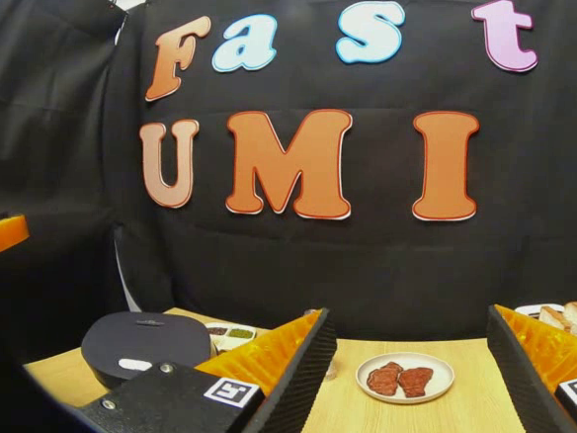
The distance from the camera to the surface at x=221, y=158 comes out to 90.9 cm.
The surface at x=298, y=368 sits 10.9 cm from the camera.
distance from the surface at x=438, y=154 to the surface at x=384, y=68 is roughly 29.5 cm
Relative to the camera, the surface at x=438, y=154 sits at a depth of 69.2 cm.
